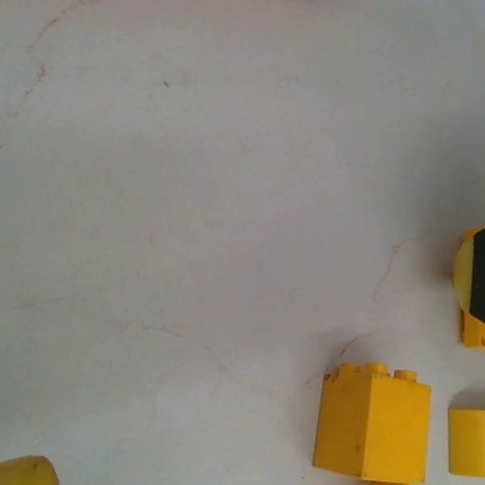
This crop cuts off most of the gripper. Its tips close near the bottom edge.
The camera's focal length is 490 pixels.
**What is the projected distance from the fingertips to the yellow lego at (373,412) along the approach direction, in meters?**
0.075 meters

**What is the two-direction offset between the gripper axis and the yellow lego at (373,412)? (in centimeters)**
2.7 centimeters to the right / 4.4 centimeters down

